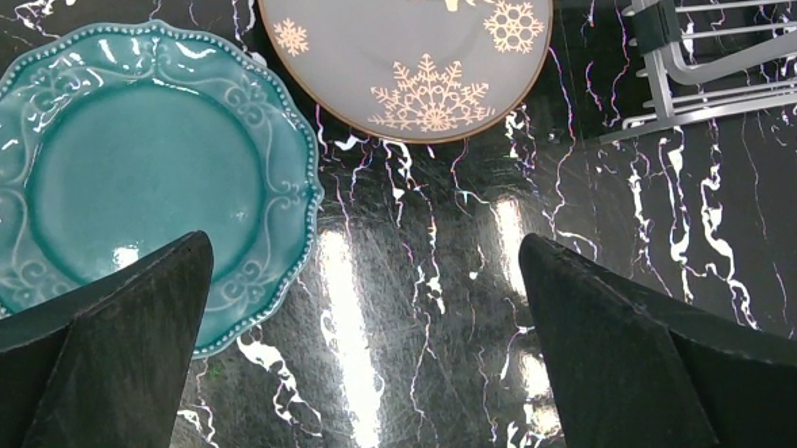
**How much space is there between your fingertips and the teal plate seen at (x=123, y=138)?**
around 9.3 in

